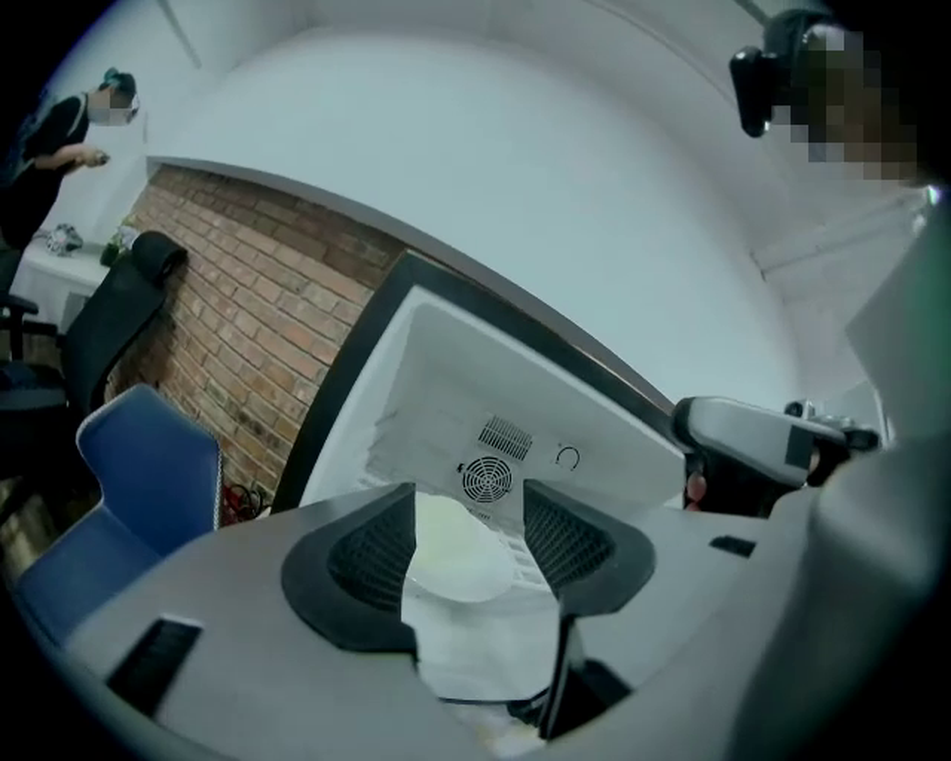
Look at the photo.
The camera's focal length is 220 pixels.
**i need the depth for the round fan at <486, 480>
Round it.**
0.34 meters.

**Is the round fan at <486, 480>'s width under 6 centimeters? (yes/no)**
No.

